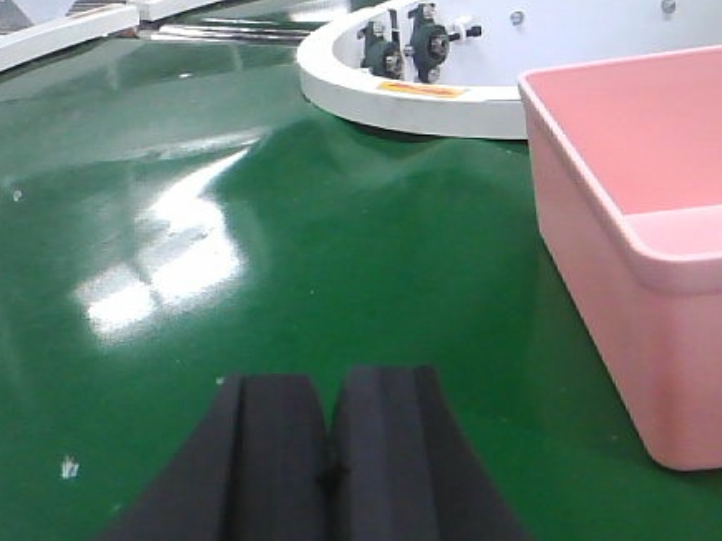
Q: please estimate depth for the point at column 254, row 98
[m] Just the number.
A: 0.860
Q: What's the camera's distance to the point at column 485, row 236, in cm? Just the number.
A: 51.9
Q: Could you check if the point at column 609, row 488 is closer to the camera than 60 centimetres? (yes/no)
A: yes
